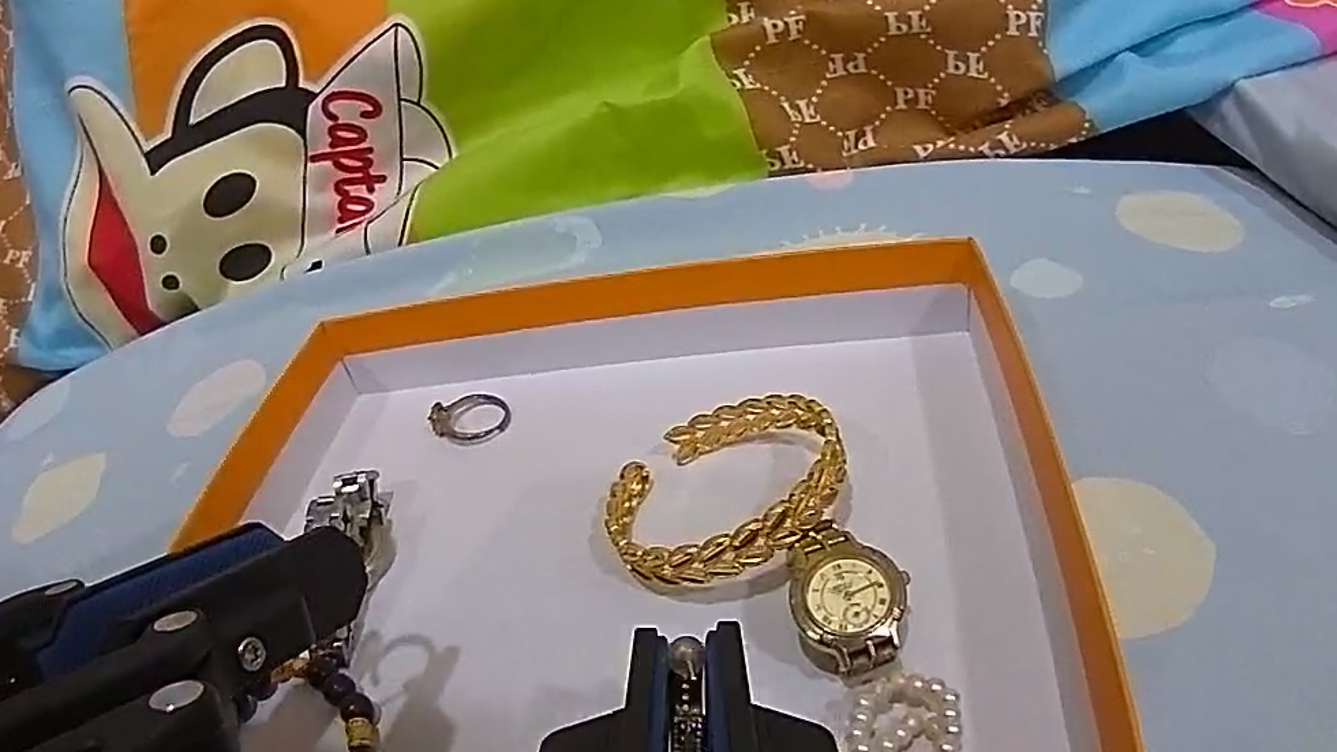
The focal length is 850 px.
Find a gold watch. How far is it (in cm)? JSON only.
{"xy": [846, 587], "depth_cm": 16.0}
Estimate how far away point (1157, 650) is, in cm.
14.8
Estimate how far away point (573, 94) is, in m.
0.34
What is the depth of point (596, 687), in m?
0.17
